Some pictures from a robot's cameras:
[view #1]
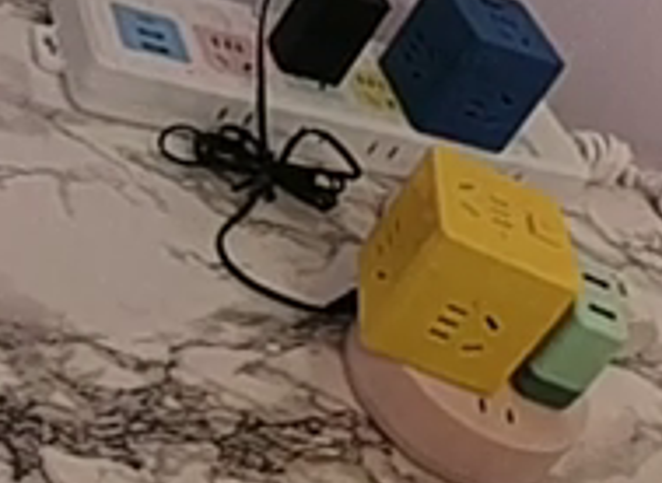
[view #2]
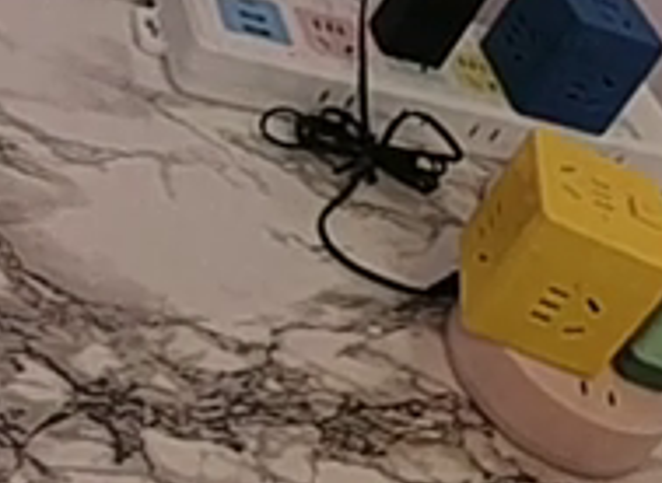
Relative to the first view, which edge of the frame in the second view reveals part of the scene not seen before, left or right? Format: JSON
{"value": "left"}
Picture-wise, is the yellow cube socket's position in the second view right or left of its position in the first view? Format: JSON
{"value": "right"}
